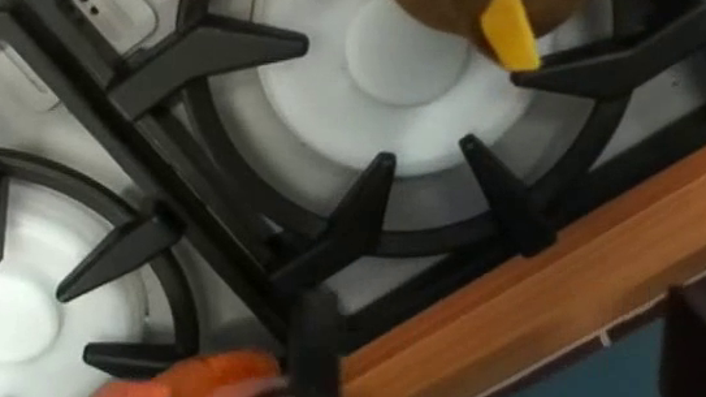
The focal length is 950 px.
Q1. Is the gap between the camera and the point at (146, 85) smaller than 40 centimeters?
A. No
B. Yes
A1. B

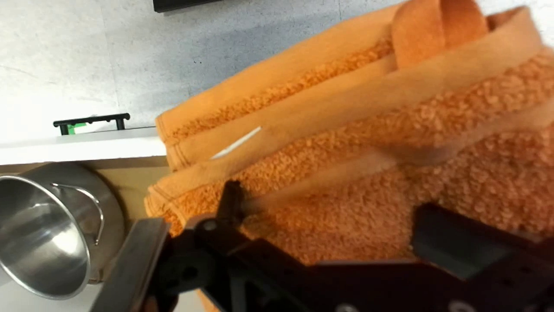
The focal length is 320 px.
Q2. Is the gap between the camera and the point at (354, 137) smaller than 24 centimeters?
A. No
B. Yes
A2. B

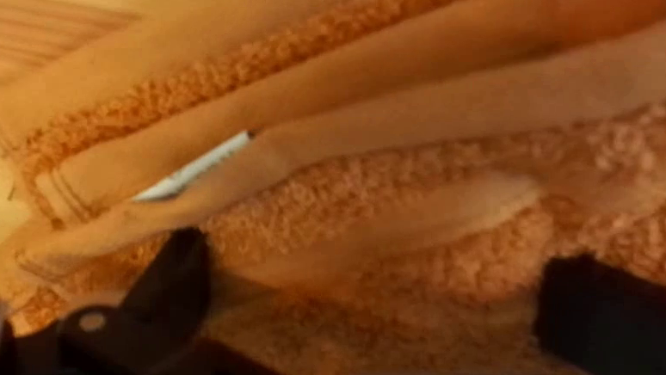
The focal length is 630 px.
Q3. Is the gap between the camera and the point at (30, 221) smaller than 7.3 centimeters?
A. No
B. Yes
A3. A

